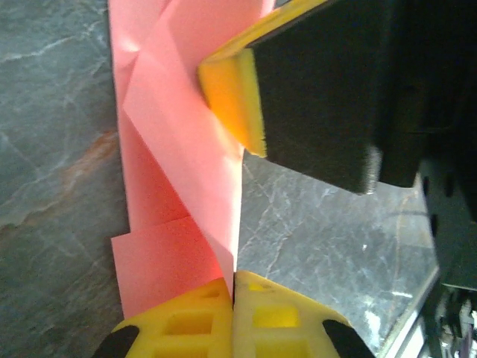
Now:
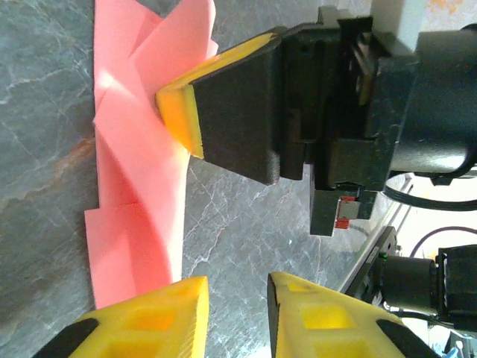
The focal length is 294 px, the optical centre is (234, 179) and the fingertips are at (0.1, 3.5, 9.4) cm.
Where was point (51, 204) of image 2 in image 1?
[61, 228]
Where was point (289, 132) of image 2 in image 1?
[403, 116]
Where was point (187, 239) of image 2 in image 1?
[242, 255]
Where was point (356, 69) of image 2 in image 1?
out of view
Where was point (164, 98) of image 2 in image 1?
[210, 72]
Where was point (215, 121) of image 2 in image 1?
[286, 104]
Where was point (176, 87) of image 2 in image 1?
[227, 54]
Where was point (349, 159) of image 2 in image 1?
out of view
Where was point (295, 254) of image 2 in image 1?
[370, 261]
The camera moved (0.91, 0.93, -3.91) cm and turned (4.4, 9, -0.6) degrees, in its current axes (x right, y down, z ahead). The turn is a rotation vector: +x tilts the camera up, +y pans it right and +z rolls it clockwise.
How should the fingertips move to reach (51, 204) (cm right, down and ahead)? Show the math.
Match in image 1: (61, 228)
Lens distortion: small
Without the rotation = (61, 228) rotated by (-4.4, -9, 0.6) degrees = (-13, 257)
Shift in x = -13 − 51 = -64 px
Pixels from centre = -13 − 234 = -247 px
Depth = (focal length × move right − pixels from centre × move ahead) ÷ shift = (294 × 0.91 − (-247) × (-3.91)) ÷ (-64) = (267.54 − 965.77) ÷ (-64) = -698.23 ÷ (-64) = 10.9 cm
Right of the camera = (x − centre x) × depth ÷ focal length = (51 − 234) × 10.9 ÷ 294 = -6.8 cm
Down from the camera = (y − centre y) × depth ÷ focal length = (204 − 179) × 10.9 ÷ 294 = 0.9 cm
From the fingertips = (right, down, depth) − fingertips = (-6.8, 0.9, 10.9) − (0.1, 3.5, 9.4) = (-6.9, -2.6, 1.5) cm
Between the fingers? no
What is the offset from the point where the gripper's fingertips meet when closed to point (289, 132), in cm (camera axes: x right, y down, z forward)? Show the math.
Match in image 1: (403, 116)
Lens distortion: small
Without the rotation = (403, 116) rotated by (-4.4, -9, 0.6) degrees = (345, 144)
Shift in x = 345 − 289 = 56 px
Pixels from centre = 345 − 234 = 111 px
Depth = (focal length × move right − pixels from centre × move ahead) ÷ shift = (294 × 0.91 − 111 × (-3.91)) ÷ 56 = (267.54 − (-434.01)) ÷ 56 = 701.55 ÷ 56 = 12.5 cm
Right of the camera = (x − centre x) × depth ÷ focal length = (289 − 234) × 12.5 ÷ 294 = 2.3 cm
Down from the camera = (y − centre y) × depth ÷ focal length = (132 − 179) × 12.5 ÷ 294 = -2.0 cm
From the fingertips = (right, down, depth) − fingertips = (2.3, -2.0, 12.5) − (0.1, 3.5, 9.4) = (2.2, -5.5, 3.1) cm
Between the fingers? no
